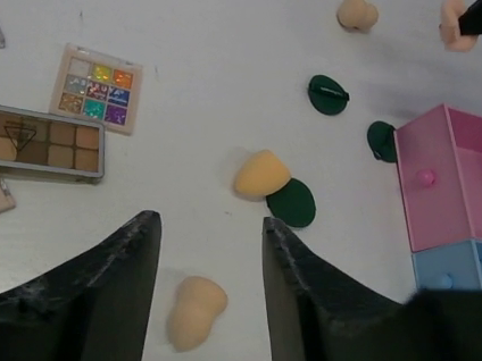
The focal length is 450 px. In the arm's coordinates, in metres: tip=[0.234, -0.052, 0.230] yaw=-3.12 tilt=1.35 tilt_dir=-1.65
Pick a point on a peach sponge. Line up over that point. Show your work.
Peach sponge: pixel (196, 311)
Spot straight below the gripper: (94, 311)
Error right in the picture ≈ 0.069 m
Error up in the picture ≈ 0.001 m
Picture right, in the arm's axes = (cos(yaw), sin(yaw)) = (cos(-3.12), sin(-3.12)) = (-1.000, -0.022)
Picture up, in the arm's axes = (-sin(yaw), cos(yaw)) = (0.022, -1.000)
Move = error right · picture right + error up · picture up = 0.069 · (-1.000, -0.022) + 0.001 · (0.022, -1.000) = (-0.069, -0.003) m
New position = tip + move = (0.234, -0.052) + (-0.069, -0.003) = (0.165, -0.055) m
Length of the move = √((-0.069)² + (-0.003)²) = 0.069 m
Lined up before the move (within 0.02 m)? 0.069 ≥ 0.02, so no
